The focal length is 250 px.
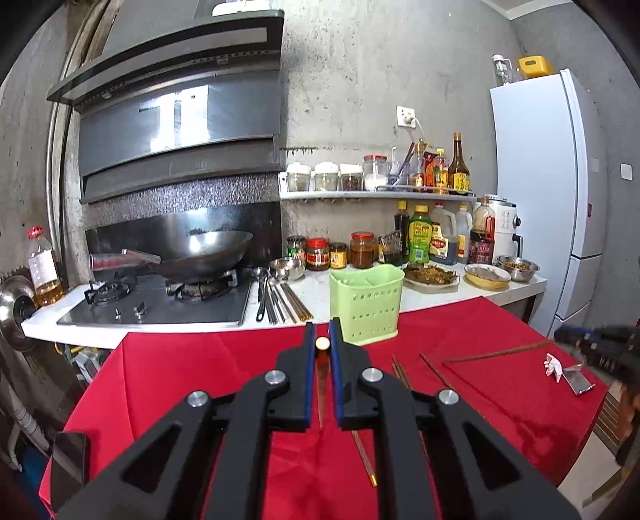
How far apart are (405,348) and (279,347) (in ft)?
0.818

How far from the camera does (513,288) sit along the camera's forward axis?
26.75 inches

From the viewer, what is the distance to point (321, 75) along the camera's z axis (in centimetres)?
73.9

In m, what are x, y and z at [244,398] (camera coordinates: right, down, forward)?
(-0.022, 0.037, 0.063)

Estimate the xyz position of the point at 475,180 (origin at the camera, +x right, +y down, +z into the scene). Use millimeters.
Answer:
(763, -439, 978)

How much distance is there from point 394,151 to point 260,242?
1.970ft

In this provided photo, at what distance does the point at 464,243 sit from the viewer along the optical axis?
92.2 cm

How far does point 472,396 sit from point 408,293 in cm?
41.8

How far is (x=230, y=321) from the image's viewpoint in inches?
21.87

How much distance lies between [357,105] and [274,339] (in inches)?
34.63

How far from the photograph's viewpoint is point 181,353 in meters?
0.429

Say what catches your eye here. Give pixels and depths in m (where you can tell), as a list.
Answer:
- green perforated utensil holder (366, 303): 0.447 m
- white counter (320, 296): 0.712 m
- fridge (539, 192)
- red tablecloth (168, 367): 0.381 m
- wok (204, 256): 0.559 m

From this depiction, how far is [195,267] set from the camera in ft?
1.868

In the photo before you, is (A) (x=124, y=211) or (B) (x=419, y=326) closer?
(B) (x=419, y=326)

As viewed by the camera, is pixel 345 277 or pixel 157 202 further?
pixel 157 202

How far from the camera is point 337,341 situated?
10.3cm

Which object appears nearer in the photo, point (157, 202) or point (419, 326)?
point (419, 326)

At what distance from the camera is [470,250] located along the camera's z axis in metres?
0.883
